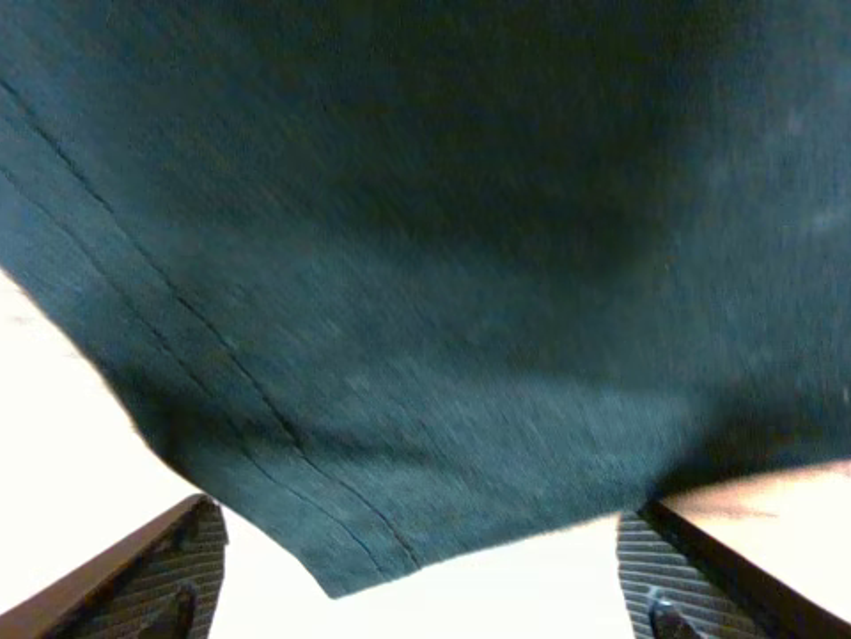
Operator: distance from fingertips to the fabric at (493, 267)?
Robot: Around 0.047 m
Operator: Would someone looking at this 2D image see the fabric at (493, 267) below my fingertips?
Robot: No
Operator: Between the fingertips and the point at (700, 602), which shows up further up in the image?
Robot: The fingertips
